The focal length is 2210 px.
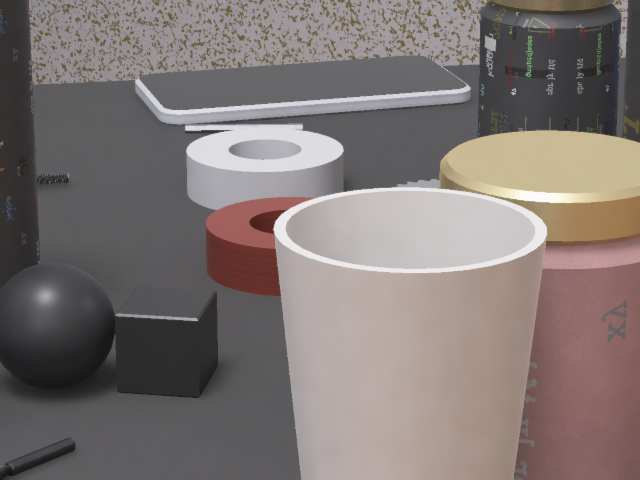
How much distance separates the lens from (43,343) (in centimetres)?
73.1

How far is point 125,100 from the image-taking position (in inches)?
43.96

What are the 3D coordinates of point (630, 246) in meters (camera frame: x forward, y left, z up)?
(0.607, -0.085, -0.002)

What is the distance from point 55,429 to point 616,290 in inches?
8.27

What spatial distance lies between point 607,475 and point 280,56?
3.256m

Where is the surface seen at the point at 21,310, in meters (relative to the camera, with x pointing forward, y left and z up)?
(0.733, 0.099, -0.023)

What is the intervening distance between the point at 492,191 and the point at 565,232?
0.075 ft

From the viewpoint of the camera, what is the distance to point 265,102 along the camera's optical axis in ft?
3.546

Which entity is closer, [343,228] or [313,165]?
[343,228]

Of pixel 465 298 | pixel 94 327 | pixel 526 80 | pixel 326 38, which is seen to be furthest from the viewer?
pixel 326 38

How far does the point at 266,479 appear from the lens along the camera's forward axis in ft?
2.247

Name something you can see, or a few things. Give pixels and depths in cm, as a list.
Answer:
- ball [54, 325]: 73.1 cm

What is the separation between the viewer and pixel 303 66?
1149 millimetres

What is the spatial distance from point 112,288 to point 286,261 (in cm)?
29.9

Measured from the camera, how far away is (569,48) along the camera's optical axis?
0.924 metres

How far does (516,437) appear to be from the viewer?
1.905 ft

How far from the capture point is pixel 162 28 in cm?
399.2

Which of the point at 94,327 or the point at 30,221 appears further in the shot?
the point at 30,221
